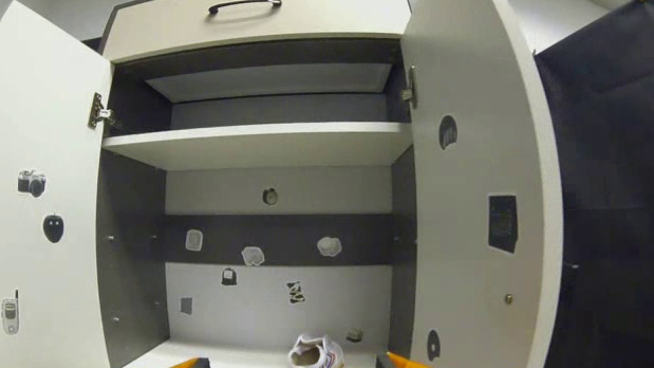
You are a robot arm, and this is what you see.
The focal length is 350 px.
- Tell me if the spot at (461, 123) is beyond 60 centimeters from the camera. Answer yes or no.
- No.
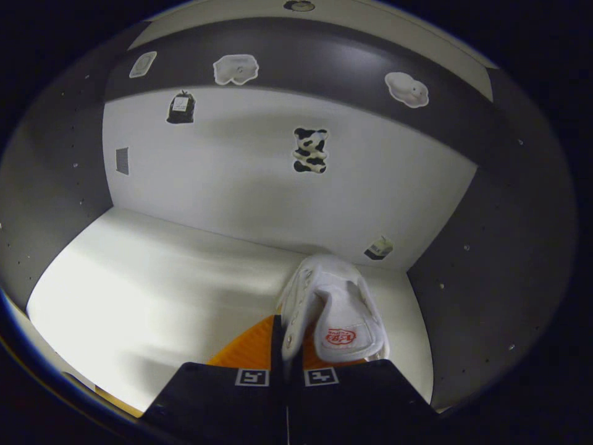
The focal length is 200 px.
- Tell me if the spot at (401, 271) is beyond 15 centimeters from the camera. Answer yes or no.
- Yes.
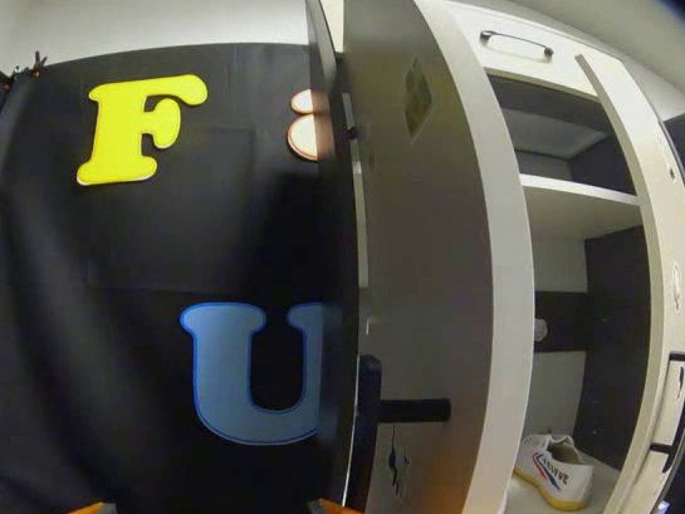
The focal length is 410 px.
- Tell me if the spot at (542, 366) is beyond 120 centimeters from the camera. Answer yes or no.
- No.
